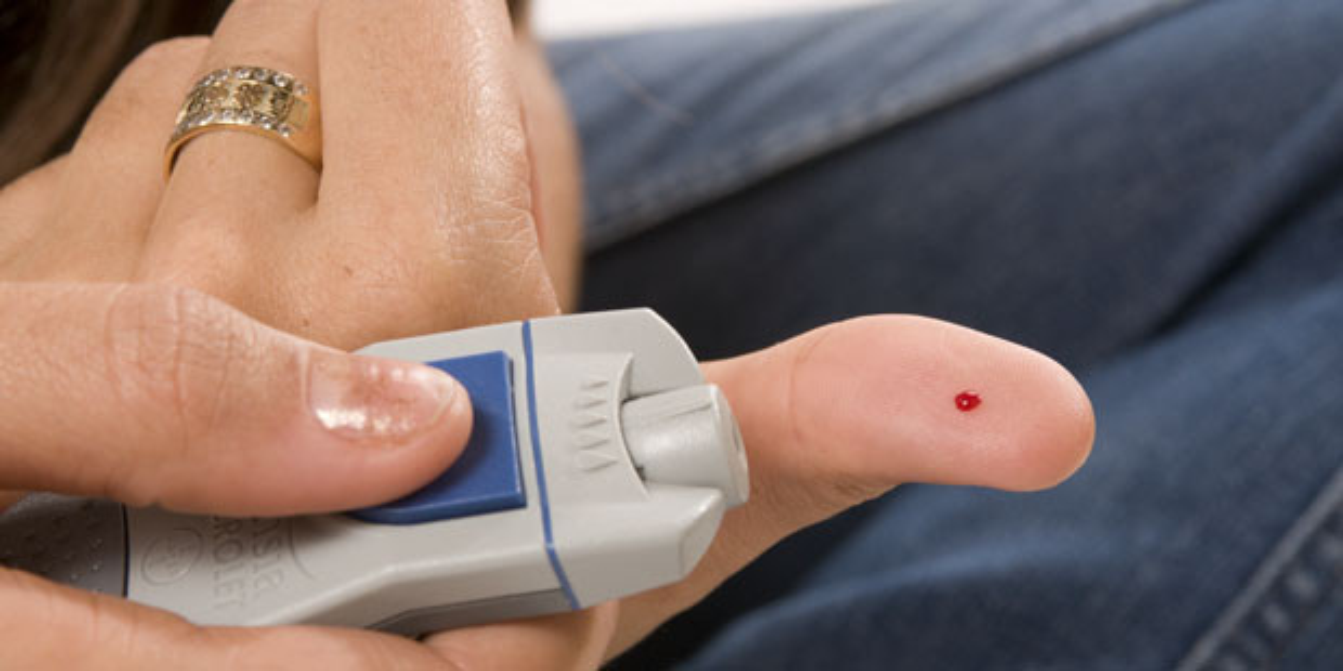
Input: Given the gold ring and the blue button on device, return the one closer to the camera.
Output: The blue button on device is nearer.
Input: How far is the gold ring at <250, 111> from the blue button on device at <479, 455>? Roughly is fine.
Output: About 7cm apart.
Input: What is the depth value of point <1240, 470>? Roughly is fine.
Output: 24cm from the camera.
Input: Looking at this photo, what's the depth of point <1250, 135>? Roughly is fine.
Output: 28cm.
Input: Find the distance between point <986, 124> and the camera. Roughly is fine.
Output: Maybe 30cm.
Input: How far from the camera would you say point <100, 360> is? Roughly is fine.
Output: About 17cm.
